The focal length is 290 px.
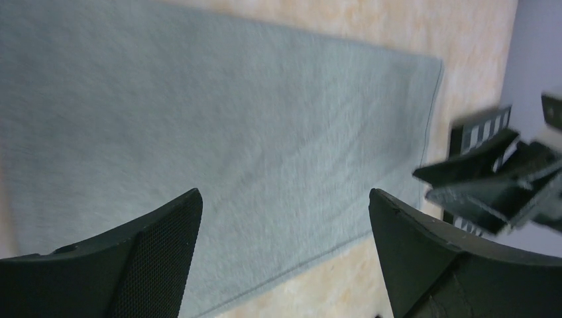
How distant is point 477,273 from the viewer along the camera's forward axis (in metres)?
0.06

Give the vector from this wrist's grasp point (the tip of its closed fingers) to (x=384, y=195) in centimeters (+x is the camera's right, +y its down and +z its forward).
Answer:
(4.5, -0.3, -1.8)

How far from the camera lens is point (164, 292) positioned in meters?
0.10

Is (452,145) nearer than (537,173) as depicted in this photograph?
No

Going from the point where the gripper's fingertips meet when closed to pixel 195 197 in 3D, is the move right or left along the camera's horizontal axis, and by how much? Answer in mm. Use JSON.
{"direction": "left", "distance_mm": 43}

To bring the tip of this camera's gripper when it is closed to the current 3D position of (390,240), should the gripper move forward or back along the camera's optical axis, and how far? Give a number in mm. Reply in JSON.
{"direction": "back", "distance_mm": 32}

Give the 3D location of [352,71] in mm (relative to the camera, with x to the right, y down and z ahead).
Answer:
(75, -97, 317)

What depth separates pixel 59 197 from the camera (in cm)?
16.7

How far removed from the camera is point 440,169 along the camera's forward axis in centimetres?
34.3

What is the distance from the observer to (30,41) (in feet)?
0.48

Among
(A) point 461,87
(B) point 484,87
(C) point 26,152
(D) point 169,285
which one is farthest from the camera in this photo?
(B) point 484,87

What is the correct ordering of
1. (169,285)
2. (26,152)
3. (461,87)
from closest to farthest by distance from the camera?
(169,285) < (26,152) < (461,87)

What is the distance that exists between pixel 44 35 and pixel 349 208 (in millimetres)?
320

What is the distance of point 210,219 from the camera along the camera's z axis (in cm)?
23.4

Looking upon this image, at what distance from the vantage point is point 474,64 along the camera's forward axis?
0.54 meters

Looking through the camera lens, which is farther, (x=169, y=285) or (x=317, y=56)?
(x=317, y=56)

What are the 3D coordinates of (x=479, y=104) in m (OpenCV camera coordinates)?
(0.410, -0.116, 0.599)

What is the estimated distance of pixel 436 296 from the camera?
0.08m

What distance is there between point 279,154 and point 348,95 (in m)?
0.11

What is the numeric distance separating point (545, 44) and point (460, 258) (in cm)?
86.7

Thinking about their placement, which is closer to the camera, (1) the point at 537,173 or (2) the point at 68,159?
(2) the point at 68,159

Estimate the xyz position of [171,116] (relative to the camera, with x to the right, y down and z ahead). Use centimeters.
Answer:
(-8.0, -3.0, 20.0)

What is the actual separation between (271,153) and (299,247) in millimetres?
115

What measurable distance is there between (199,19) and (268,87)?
75 millimetres

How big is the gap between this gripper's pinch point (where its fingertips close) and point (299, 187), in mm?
147

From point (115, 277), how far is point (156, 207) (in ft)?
0.46

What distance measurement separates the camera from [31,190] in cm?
15.8
